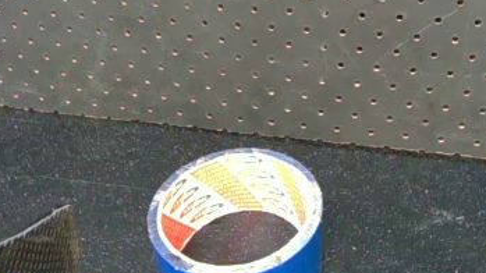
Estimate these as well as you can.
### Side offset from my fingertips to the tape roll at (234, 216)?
It comes to 41 millimeters to the left.

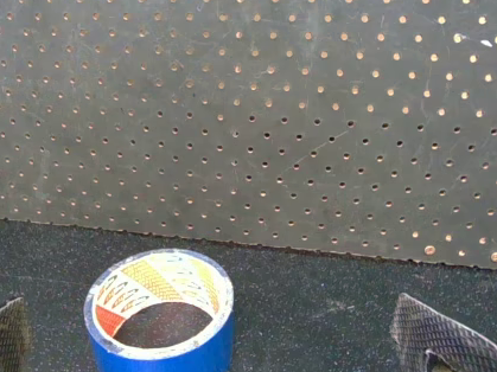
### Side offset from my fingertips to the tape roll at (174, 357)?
It comes to 21 millimeters to the left.

